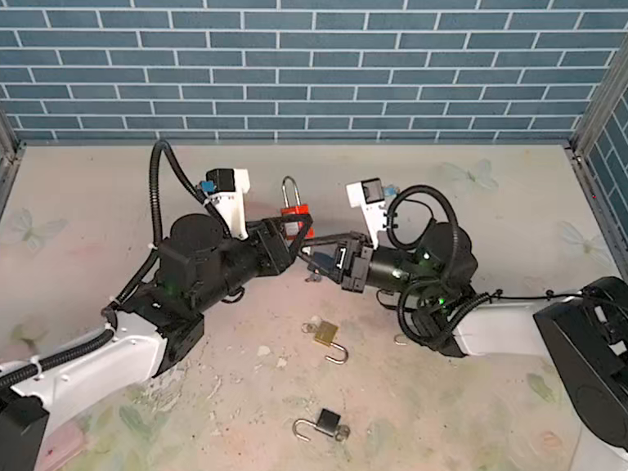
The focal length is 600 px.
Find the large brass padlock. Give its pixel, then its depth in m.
(325, 330), 0.968 m
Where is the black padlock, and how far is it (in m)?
(330, 423), 0.864 m
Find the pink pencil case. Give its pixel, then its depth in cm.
(69, 439), 82.9 cm
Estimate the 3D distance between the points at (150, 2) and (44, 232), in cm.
44.8
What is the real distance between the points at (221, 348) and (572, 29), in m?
0.825
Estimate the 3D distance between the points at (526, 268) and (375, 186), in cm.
42.0
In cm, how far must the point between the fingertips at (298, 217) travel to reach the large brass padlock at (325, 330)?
24.3
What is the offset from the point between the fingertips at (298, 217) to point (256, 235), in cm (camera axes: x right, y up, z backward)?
-5.5, -1.8, 9.4
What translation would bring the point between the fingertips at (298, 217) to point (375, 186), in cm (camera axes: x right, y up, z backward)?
10.0, 4.3, 2.8
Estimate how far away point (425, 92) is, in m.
1.177
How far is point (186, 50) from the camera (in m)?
1.102
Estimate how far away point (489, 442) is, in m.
0.864
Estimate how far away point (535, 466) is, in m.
0.841
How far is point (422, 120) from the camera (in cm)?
124.1
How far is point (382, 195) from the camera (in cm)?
79.2
